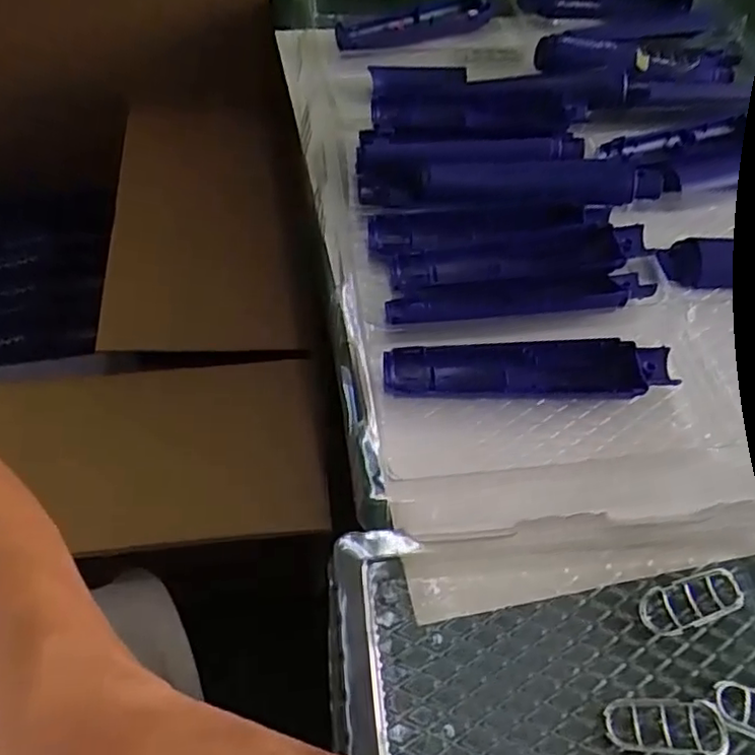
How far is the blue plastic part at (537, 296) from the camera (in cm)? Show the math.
Opposite edges: (385, 307), (657, 287)
Actual size ≈ 17.3 cm
Size in the image = sqrt((657 - 385)^2 + (307 - 287)^2) = 273 px
Focal length ≈ 660 px
Depth = focal length * actual size / size in the image = 660 * 17.3 / 273 = 41.8 cm
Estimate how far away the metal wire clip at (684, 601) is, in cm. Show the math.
Opposite edges: (639, 620), (740, 586)
Actual size ≈ 5.2 cm
Size in the image = sqrt((740 - 639)^2 + (620 - 586)^2) = 107 px
Depth = focal length * actual size / size in the image = 660 * 5.2 / 107 = 32.1 cm
